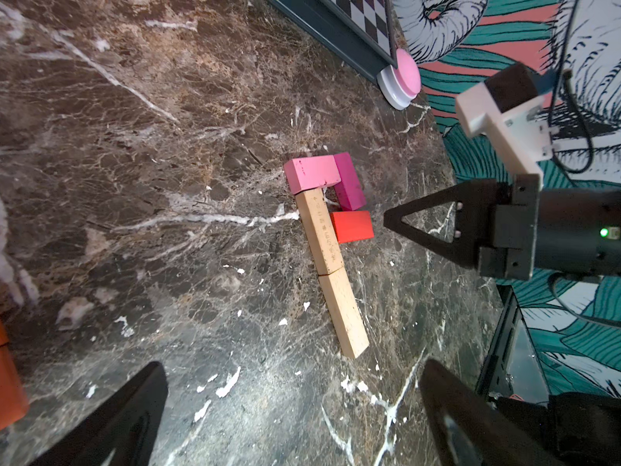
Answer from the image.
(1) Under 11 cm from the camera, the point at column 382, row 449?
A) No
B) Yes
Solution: A
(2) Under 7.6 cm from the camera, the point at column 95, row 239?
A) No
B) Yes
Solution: A
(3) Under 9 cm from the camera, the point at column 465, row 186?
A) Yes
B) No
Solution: B
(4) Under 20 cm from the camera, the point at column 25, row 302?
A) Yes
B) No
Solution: A
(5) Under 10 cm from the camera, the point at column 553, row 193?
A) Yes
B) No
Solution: B
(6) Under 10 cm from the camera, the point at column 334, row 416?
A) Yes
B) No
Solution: B
